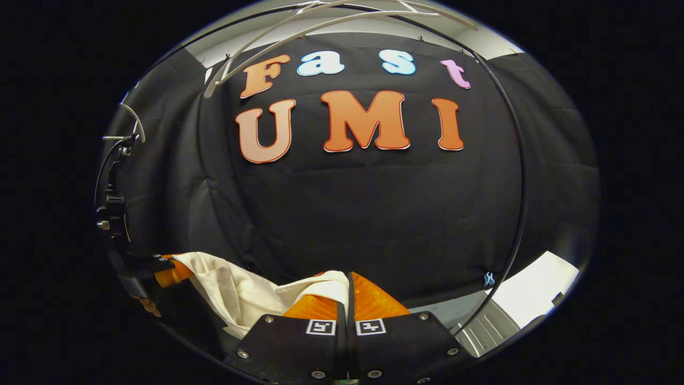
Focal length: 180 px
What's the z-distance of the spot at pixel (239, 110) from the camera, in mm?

about 638 millimetres

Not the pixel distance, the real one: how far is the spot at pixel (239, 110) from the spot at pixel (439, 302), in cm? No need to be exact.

about 177 centimetres

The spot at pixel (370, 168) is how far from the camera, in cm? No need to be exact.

about 69 centimetres

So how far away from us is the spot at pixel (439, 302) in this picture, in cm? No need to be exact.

about 81 centimetres

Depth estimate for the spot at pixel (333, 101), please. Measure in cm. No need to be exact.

about 63 centimetres

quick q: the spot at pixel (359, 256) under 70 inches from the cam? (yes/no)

yes

